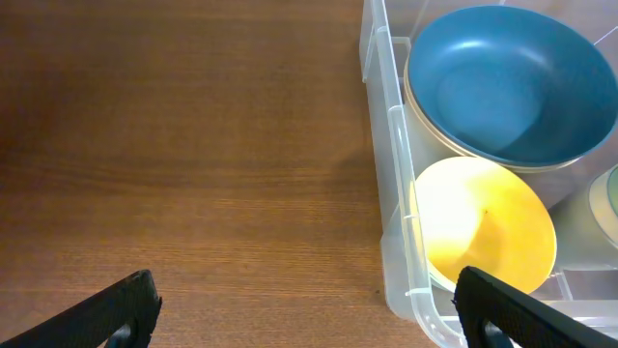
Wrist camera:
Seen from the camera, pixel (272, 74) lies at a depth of 410 mm.
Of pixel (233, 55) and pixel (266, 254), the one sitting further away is pixel (233, 55).
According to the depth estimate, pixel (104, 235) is 314 mm from the camera.
